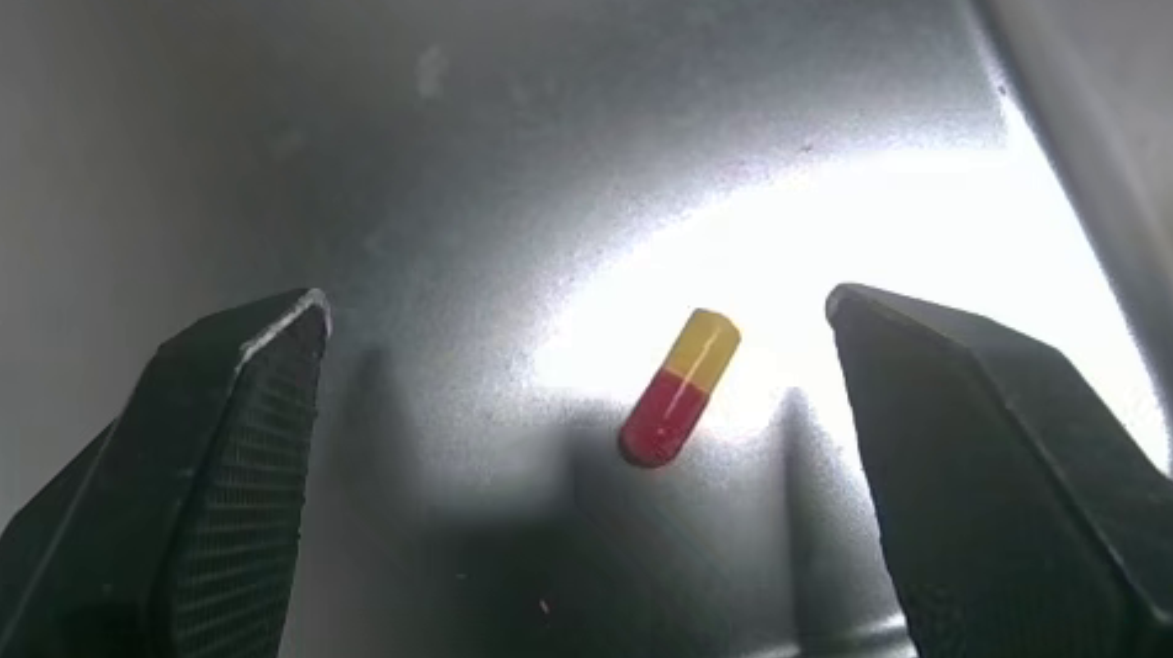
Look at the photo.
What is the longest measurement of the red-yellow capsule? Roughly 0.021 m.
